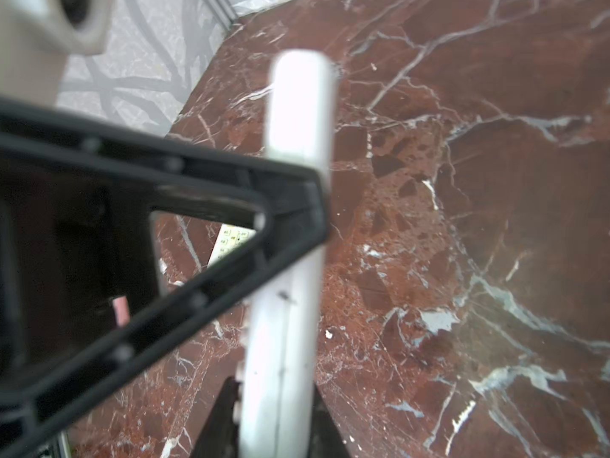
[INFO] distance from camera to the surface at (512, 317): 19.0 cm
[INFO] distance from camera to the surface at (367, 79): 33.0 cm
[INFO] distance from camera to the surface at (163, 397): 28.7 cm
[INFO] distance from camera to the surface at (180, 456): 25.1 cm
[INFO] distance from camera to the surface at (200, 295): 5.8 cm
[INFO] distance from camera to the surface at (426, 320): 20.9 cm
